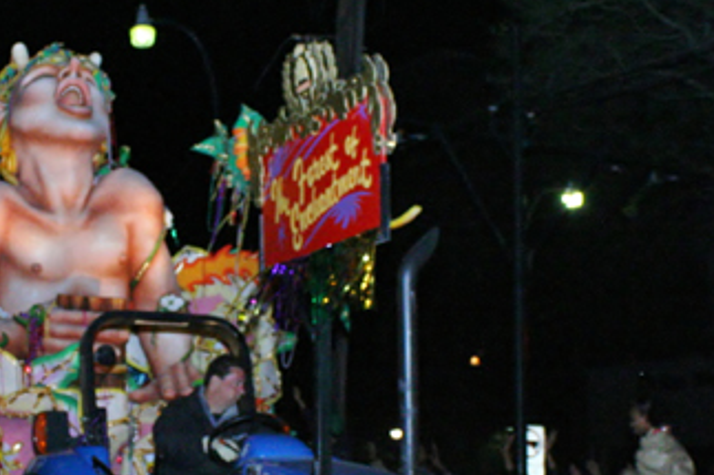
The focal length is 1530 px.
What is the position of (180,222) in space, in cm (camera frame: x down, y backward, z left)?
(-38, -3727, 435)

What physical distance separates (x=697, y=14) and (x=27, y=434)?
11926 millimetres

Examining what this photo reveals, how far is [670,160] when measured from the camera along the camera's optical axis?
20.3 metres

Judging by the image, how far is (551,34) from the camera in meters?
18.8

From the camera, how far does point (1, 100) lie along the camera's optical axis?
10680 millimetres

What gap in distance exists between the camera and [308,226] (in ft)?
21.4

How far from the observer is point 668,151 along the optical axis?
20279 millimetres

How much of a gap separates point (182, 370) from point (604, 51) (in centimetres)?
1026

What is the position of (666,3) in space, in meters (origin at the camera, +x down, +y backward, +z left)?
(-2.77, -18.56, -3.64)

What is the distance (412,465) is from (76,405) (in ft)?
9.27

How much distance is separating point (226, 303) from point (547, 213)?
20.5 meters

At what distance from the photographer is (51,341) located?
978cm

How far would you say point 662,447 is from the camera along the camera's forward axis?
29.4ft

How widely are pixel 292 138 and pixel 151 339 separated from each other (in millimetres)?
3509

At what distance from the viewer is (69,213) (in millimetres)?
10433

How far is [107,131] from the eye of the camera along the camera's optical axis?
10716 millimetres

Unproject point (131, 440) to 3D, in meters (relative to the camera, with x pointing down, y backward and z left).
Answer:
(1.25, -9.30, 1.39)
